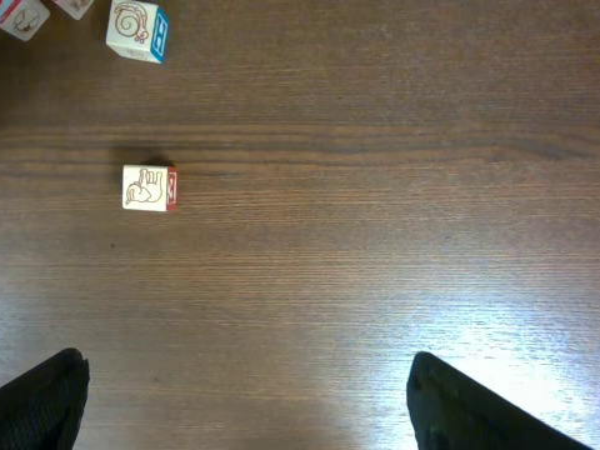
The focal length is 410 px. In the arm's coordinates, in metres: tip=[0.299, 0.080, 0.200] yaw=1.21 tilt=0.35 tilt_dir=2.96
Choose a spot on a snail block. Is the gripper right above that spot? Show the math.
Snail block: pixel (139, 25)
Where the gripper would land: (264, 247)
Gap right in the image ≈ -0.082 m
Gap up in the image ≈ 0.149 m
Image right, in the arm's axes = (cos(yaw), sin(yaw)) = (cos(1.21), sin(1.21)) = (0.353, 0.936)
Image up, in the arm's axes = (-sin(yaw), cos(yaw)) = (-0.936, 0.353)
Move = gap right * image right + gap up * image up = -0.082 * (0.353, 0.936) + 0.149 * (-0.936, 0.353) = (-0.168, -0.024) m
Target = tip + move = (0.299, 0.080) + (-0.168, -0.024) = (0.131, 0.056) m
Length of the move = sqrt((-0.168)^2 + (-0.024)^2) = 0.170 m
Lined up (within 0.02 m)? 0.170 >= 0.02, so no
